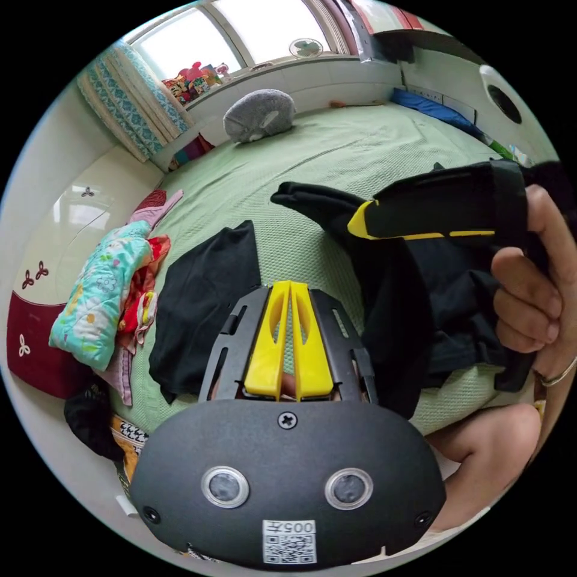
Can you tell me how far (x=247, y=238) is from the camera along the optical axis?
344 mm

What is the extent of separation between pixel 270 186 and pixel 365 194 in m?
0.27

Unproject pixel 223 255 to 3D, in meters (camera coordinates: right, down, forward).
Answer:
(-0.149, -0.083, 0.352)

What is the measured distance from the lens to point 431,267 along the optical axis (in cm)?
22.7

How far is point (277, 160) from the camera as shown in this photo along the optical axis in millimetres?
518

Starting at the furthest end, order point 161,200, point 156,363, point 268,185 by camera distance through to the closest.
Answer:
point 161,200, point 268,185, point 156,363

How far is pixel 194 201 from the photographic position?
0.60 m

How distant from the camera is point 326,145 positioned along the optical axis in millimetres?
489

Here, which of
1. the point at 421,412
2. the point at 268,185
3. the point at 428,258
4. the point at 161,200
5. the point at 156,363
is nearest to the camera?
the point at 421,412

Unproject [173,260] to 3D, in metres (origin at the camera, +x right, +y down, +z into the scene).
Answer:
(-0.384, -0.105, 0.470)

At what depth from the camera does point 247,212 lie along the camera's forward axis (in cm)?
41.3

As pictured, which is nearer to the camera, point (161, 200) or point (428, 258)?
point (428, 258)

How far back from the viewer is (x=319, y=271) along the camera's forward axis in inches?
11.18

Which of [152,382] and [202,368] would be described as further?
[152,382]

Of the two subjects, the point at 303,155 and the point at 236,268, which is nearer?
the point at 236,268

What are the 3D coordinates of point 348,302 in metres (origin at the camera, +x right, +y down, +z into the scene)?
(0.089, 0.014, 0.251)

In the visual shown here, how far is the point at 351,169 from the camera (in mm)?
374

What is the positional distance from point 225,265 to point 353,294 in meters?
0.26

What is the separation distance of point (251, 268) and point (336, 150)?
1.696 ft

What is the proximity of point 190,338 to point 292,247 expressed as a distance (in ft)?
0.89

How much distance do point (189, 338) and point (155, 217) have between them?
80.4 cm

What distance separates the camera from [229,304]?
0.981 feet

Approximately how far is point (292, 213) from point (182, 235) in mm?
426
